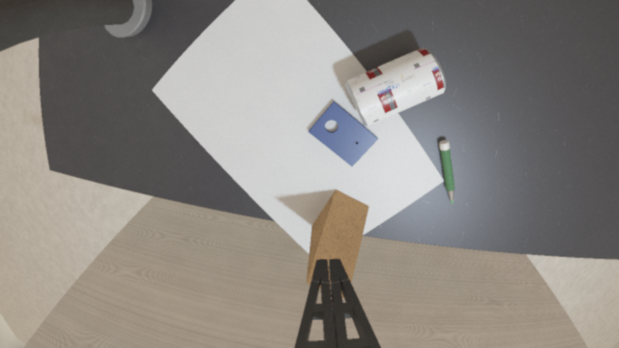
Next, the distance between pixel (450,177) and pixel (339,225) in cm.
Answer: roughly 19.2 centimeters
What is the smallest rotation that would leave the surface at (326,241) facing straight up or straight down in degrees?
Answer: roughly 60 deg
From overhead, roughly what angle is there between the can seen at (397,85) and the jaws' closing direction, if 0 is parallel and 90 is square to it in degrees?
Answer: roughly 26 deg
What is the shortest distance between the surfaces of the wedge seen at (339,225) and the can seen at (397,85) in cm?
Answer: roughly 12.4 centimeters
